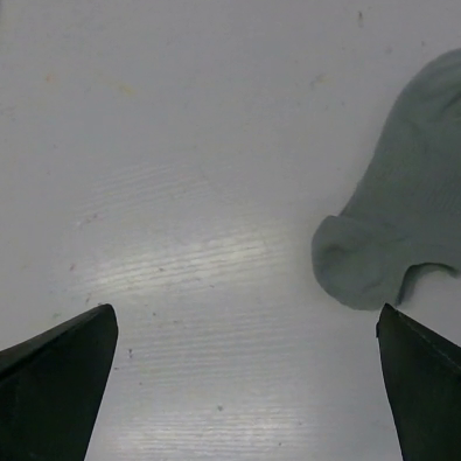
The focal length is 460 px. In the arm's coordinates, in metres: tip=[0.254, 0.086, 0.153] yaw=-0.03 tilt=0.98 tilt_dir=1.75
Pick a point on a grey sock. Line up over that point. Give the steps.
Grey sock: at (455, 145)
Going straight down, the gripper lands at: (325, 308)
Offset right in the image ≈ 0.078 m
Offset up in the image ≈ 0.094 m
Image right, in the arm's axes = (cos(yaw), sin(yaw)) = (cos(-0.03), sin(-0.03)) = (1.000, -0.030)
Image up, in the arm's axes = (-sin(yaw), cos(yaw)) = (0.030, 1.000)
Move = offset right × image right + offset up × image up = 0.078 × (1.000, -0.030) + 0.094 × (0.030, 1.000) = (0.081, 0.092) m
New position = tip + move = (0.254, 0.086) + (0.081, 0.092) = (0.335, 0.178) m
Length of the move = √(0.081² + 0.092²) = 0.123 m
Lined up before the move (within 0.02 m)? 0.123 ≥ 0.02, so no
